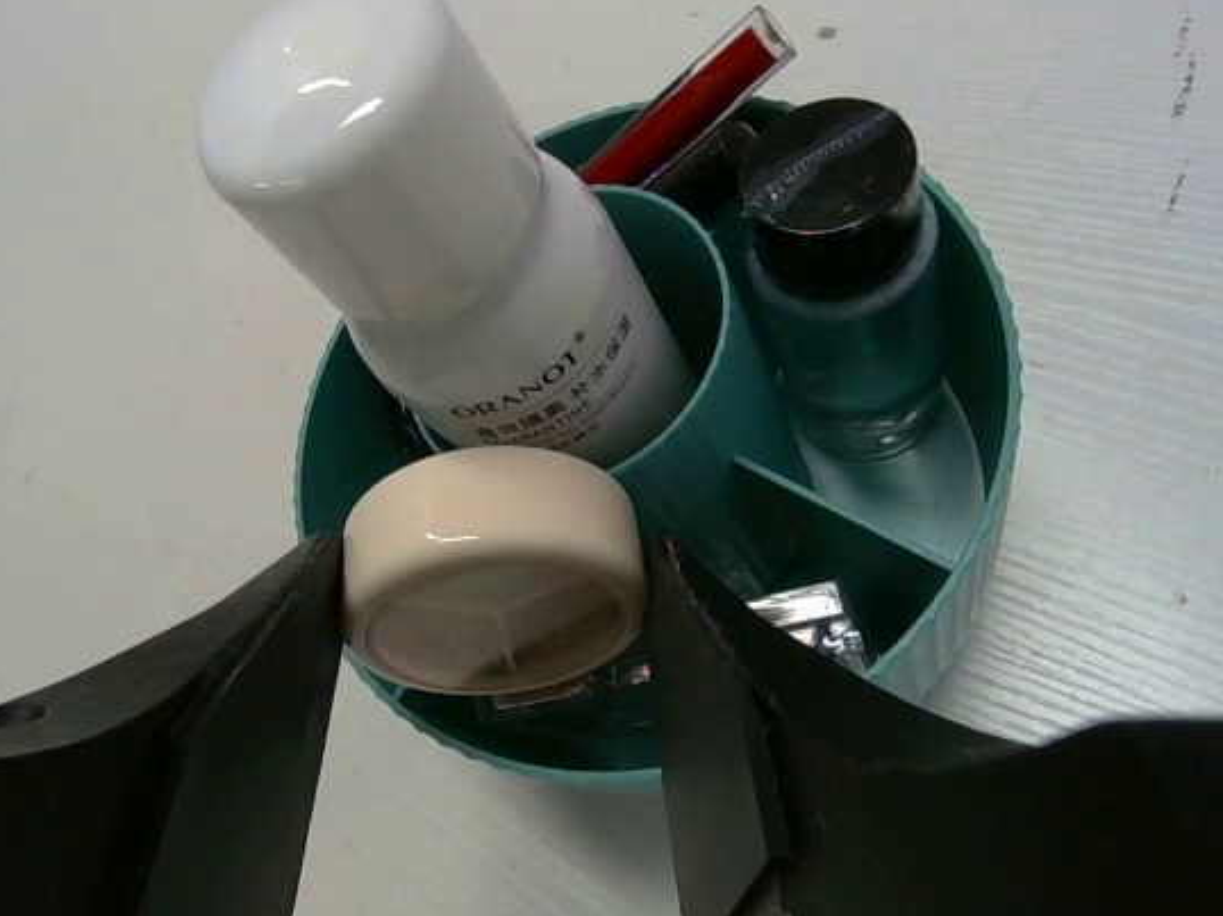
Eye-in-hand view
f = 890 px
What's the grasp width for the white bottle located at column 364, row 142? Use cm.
about 3.4 centimetres
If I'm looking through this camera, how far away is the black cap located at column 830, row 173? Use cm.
about 14.8 centimetres
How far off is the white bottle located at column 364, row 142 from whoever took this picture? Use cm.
about 9.7 centimetres
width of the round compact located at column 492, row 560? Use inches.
about 1.7 inches
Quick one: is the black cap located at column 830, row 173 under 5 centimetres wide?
yep
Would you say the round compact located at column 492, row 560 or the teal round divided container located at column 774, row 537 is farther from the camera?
the teal round divided container
